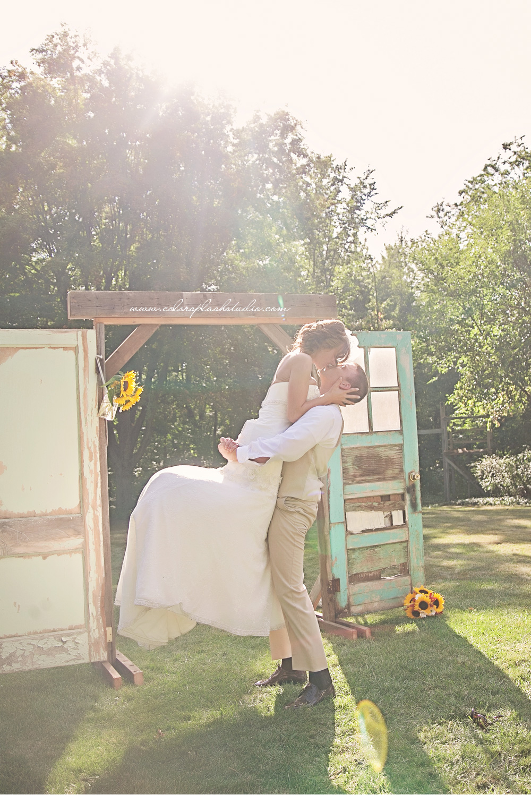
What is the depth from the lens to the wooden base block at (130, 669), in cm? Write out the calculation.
Edges: (115, 658), (143, 683)
True size across the line of sight ≈ 24.9 cm
Apparent size = √((143 − 115)² + (683 − 658)²) = 38 px
Focal length ≈ 690 px
Distance = focal length × true size / apparent size = 690 × 24.9 / 38 = 452.1 cm
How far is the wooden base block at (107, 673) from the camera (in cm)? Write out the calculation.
Edges: (98, 661), (119, 688)
True size across the line of sight ≈ 21.8 cm
Apparent size = √((119 − 98)² + (688 − 661)²) = 34 px
Distance = focal length × true size / apparent size = 690 × 21.8 / 34 = 442.4 cm
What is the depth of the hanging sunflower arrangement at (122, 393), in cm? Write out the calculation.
Edges: (116, 375), (130, 408)
True size across the line of sight ≈ 24.4 cm
Apparent size = √((130 − 116)² + (408 − 375)²) = 36 px
Distance = focal length × true size / apparent size = 690 × 24.4 / 36 = 467.7 cm
